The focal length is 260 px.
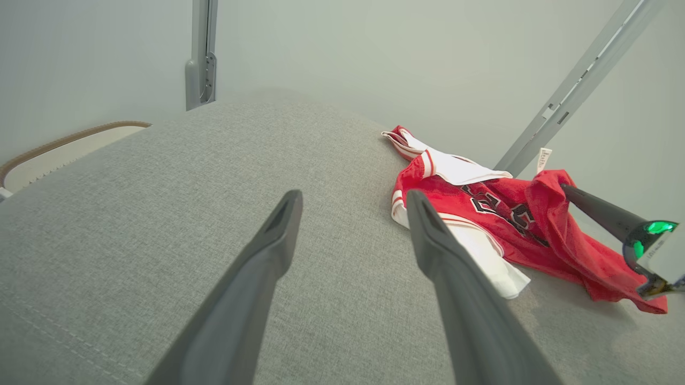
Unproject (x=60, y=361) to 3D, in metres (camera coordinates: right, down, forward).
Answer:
(-0.173, 0.109, 0.146)

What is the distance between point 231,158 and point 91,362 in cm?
19.8

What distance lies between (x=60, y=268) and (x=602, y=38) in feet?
3.151

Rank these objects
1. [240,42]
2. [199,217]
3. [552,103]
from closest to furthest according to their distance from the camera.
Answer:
[199,217]
[552,103]
[240,42]

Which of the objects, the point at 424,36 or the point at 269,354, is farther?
the point at 424,36

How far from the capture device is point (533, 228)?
302 millimetres

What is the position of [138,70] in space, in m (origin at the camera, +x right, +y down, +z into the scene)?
(-0.469, -0.262, 0.581)

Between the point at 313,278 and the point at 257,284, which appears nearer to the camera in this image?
the point at 257,284

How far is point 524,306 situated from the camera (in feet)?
0.822

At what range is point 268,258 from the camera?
0.075m

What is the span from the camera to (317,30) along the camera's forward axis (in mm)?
723

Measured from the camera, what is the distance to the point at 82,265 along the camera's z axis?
17.4 centimetres

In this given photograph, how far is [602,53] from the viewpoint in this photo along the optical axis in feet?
1.878

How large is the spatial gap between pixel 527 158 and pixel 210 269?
84.2 cm

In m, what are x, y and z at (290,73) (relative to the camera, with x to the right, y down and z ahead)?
(-0.161, -0.343, 0.807)

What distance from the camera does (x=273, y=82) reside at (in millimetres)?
837

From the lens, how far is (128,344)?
155 millimetres

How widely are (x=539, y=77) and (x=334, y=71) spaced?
1.757 feet

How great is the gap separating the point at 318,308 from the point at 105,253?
6.34 inches

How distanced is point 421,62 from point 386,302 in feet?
2.166

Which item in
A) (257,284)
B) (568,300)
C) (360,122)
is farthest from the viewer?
(360,122)

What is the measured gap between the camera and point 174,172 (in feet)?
0.824
